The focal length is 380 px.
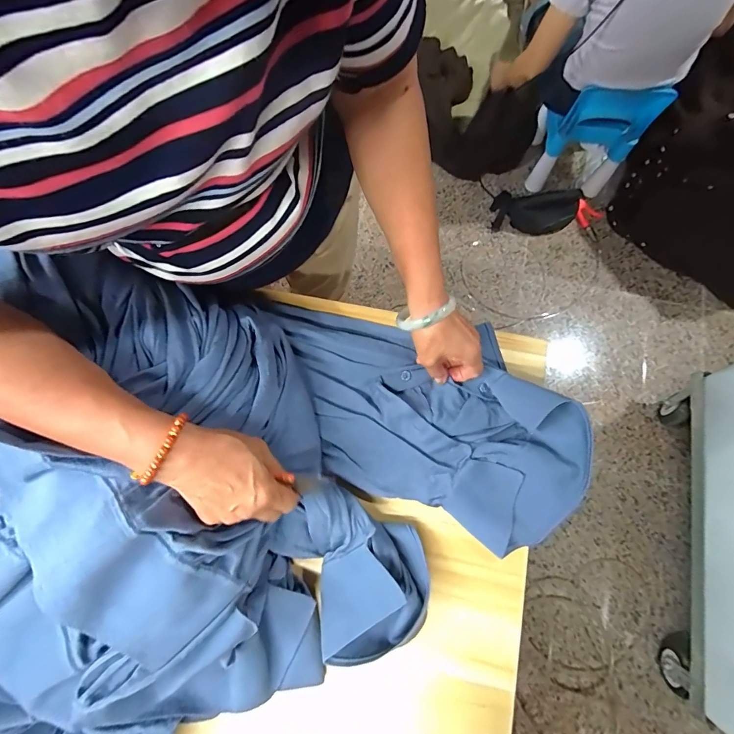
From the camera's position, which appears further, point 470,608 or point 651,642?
point 651,642

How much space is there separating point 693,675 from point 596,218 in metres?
1.311

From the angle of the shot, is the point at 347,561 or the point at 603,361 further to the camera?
the point at 603,361

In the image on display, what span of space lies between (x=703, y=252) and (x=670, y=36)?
615 mm

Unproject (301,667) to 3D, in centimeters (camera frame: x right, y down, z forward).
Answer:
(-7.1, 32.2, 40.4)

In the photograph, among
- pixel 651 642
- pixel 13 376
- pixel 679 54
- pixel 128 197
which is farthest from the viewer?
pixel 651 642

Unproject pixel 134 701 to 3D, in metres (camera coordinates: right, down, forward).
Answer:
(-0.200, 0.287, 0.324)

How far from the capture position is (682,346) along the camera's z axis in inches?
48.68

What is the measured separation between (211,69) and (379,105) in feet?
0.577

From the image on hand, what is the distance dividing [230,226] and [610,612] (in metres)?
1.338

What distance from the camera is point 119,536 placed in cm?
30.5

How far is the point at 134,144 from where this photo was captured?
21.4 cm

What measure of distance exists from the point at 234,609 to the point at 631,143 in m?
1.485

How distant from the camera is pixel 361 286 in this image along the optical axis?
4.201 ft

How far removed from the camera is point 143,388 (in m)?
0.354

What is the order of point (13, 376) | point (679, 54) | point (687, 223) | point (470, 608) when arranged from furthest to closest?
point (687, 223) > point (679, 54) > point (470, 608) > point (13, 376)

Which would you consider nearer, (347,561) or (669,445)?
(347,561)

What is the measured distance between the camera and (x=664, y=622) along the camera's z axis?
1035 mm

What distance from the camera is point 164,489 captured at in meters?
0.342

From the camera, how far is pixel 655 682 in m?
0.999

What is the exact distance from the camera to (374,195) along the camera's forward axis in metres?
0.376

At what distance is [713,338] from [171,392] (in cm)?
163.2

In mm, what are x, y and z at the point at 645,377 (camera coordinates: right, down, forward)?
(893, 32, 1212)
